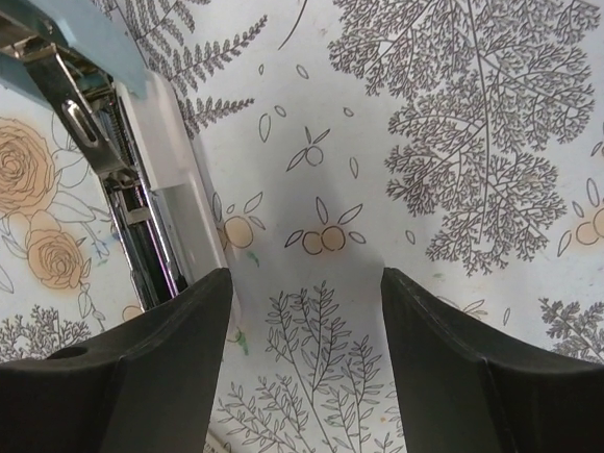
The camera is separated from the point at <151, 282> by 13.9 centimetres.
The camera is separated from the point at <391, 257> by 15.2 centimetres.
The camera is separated from the point at <168, 89> by 14.3 centimetres.
The camera is separated from the point at <199, 167> by 15.6 centimetres.
The camera is separated from the point at <435, 272> by 15.1 centimetres.
The camera is separated from the point at <189, 403> by 9.9 centimetres.
